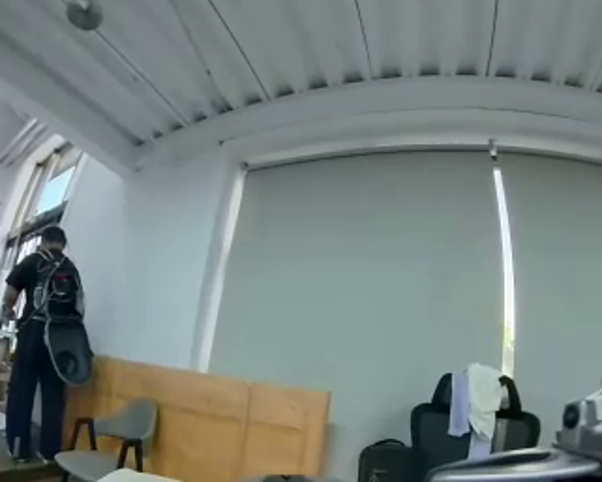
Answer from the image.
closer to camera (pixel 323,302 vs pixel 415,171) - Pixel 323,302
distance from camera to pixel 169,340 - 1.59 m
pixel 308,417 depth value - 1.13 m
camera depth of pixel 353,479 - 1.09 m
